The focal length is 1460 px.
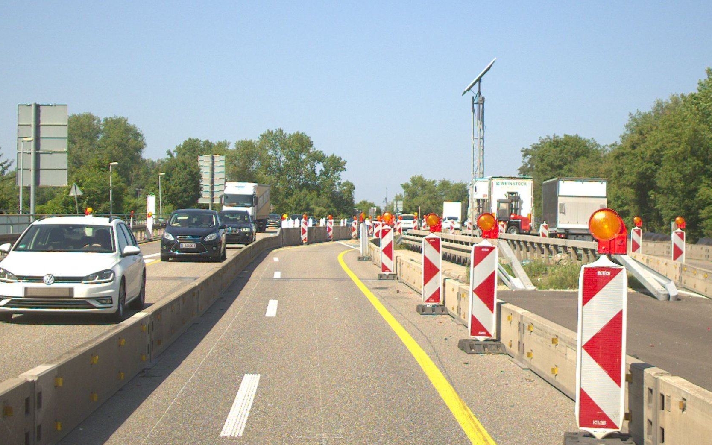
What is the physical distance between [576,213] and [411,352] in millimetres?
51177

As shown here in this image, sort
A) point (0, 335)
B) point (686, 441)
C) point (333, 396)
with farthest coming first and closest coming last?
point (0, 335), point (333, 396), point (686, 441)

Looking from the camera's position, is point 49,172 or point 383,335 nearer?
point 383,335

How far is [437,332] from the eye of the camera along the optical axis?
18697 millimetres

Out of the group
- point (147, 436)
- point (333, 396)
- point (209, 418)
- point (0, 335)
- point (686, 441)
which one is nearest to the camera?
point (686, 441)

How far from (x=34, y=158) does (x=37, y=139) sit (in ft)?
9.28

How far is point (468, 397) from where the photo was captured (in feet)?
39.7

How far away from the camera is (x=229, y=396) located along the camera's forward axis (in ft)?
39.5

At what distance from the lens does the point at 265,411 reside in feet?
36.6

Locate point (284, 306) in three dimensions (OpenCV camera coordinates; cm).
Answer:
(-114, 134, 2343)

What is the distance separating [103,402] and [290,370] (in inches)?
147

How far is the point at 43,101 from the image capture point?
70.0 meters

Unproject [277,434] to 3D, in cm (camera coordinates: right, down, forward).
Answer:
(-54, 146, 1014)

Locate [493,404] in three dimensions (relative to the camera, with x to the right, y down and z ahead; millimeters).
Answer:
(1097, 1445, 11696)

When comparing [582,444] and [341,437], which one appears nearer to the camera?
[582,444]

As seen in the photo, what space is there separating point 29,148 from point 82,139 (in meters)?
2.51

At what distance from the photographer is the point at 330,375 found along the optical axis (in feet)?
45.1

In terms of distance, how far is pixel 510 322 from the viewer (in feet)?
54.0

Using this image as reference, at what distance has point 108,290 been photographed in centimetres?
2033

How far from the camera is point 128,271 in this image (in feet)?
67.5

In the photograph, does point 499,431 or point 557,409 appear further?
point 557,409

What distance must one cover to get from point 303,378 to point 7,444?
5879 millimetres

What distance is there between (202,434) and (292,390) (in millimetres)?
2515
